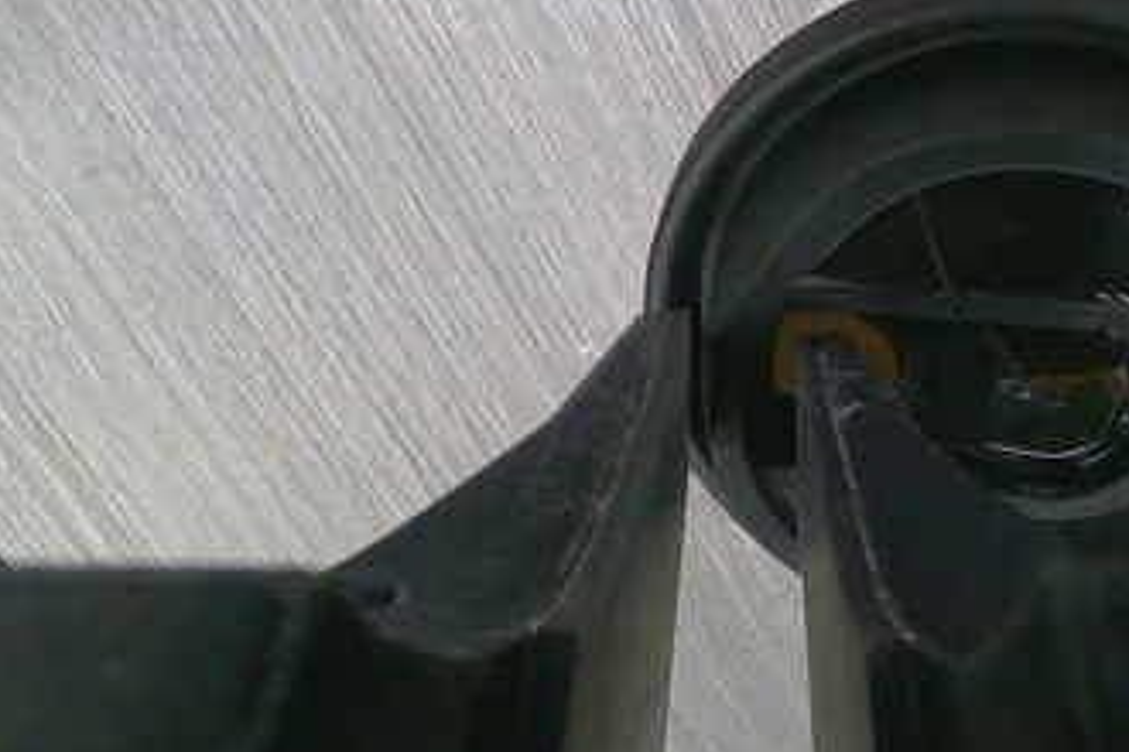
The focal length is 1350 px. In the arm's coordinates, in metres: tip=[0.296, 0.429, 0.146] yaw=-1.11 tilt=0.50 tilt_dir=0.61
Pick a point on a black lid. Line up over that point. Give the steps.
Black lid: pixel (1031, 292)
Going straight down, the gripper lands at: (736, 348)
Error right in the image ≈ 0.032 m
Error up in the image ≈ 0.009 m
Image right, in the arm's axes = (cos(yaw), sin(yaw)) = (cos(-1.11), sin(-1.11)) = (0.445, -0.896)
Image up, in the arm's axes = (-sin(yaw), cos(yaw)) = (0.896, 0.445)
Move = error right · image right + error up · image up = 0.032 · (0.445, -0.896) + 0.009 · (0.896, 0.445) = (0.022, -0.025) m
Goal = tip + move = (0.296, 0.429) + (0.022, -0.025) = (0.318, 0.404) m
Length of the move = √(0.022² + (-0.025)²) = 0.033 m
Already lined up (within 0.02 m)? 0.033 ≥ 0.02, so no
